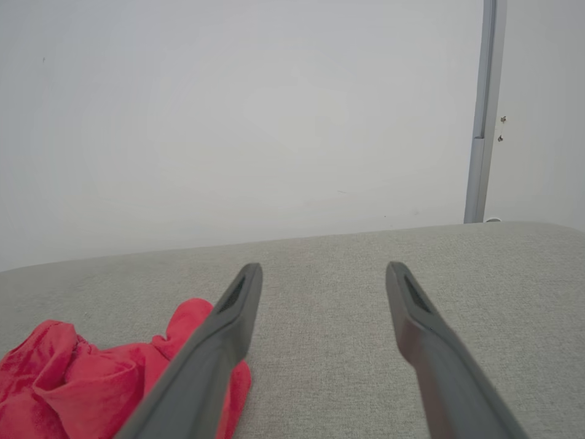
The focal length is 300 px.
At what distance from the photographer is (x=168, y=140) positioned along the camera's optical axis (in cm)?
63.0

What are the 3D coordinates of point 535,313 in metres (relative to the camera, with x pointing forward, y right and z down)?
(0.279, 0.239, 0.092)

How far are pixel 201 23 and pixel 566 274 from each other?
662 millimetres

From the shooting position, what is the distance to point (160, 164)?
0.651m

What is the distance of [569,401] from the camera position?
201mm

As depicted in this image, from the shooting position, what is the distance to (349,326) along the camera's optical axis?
0.988ft

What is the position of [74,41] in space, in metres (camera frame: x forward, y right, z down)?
(0.568, -0.393, -0.322)

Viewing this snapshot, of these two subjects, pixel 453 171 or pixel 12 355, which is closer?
pixel 12 355

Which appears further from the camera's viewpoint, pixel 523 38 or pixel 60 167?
pixel 60 167

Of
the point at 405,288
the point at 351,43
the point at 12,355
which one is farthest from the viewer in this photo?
the point at 351,43

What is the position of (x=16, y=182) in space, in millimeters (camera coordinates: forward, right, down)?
(690, -593, -80)

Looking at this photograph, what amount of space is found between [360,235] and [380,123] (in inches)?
9.68

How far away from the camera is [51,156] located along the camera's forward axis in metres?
0.660

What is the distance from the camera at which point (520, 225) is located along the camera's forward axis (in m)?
0.454

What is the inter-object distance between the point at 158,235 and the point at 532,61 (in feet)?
2.871

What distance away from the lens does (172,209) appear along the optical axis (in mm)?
691

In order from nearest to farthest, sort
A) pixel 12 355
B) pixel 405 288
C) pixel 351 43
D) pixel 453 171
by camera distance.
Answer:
pixel 405 288 < pixel 12 355 < pixel 351 43 < pixel 453 171

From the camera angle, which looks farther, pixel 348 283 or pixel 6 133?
pixel 6 133

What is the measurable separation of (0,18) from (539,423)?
938 mm

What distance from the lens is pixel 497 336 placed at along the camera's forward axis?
0.262 m

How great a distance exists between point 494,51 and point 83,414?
771 millimetres

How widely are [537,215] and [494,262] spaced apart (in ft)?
1.568

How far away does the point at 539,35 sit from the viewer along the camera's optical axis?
21.55 inches
